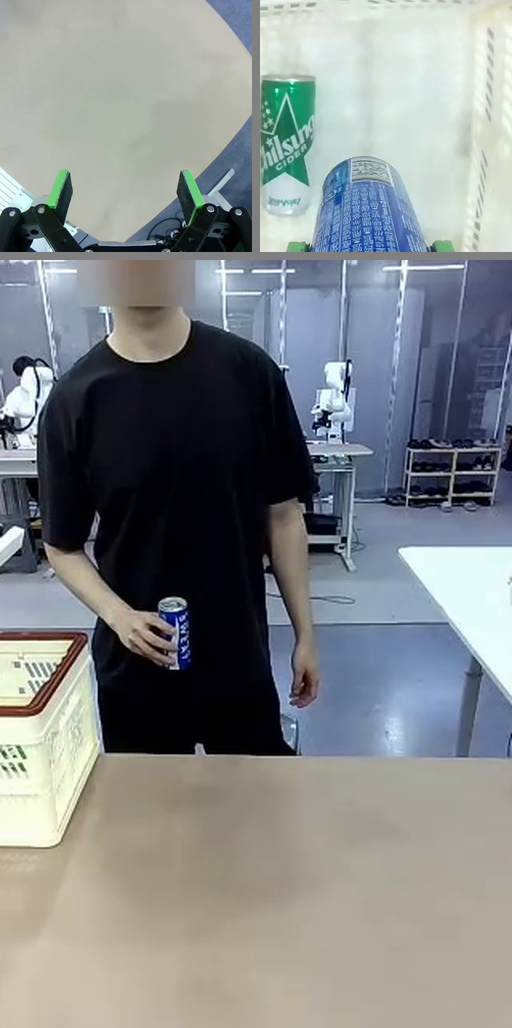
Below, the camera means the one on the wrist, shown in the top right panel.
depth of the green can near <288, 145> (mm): 332
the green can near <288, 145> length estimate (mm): 131
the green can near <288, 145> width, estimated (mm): 46
